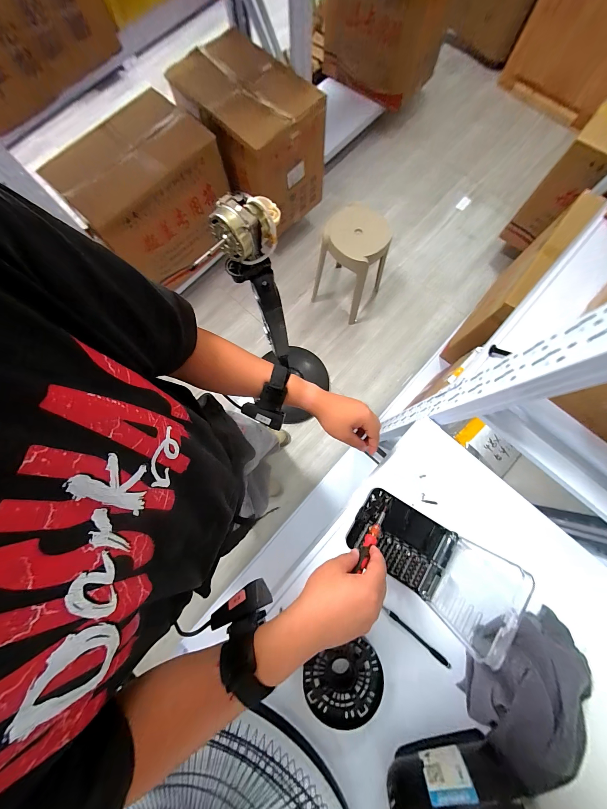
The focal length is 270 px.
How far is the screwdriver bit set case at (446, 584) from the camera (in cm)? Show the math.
Edge pixels: (349, 529), (518, 625)
Physical span ~ 30.3 cm
Span in pixels = sqrt((518 - 349)**2 + (625 - 529)**2) = 194 px
Depth = focal length * physical span / span in pixels = 270 * 30.3 / 194 = 42.2 cm
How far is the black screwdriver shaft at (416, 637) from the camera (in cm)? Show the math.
Edge pixels: (384, 607), (450, 668)
Physical span ~ 14.0 cm
Span in pixels = sqrt((450 - 384)**2 + (668 - 607)**2) = 90 px
Depth = focal length * physical span / span in pixels = 270 * 14.0 / 90 = 42.0 cm
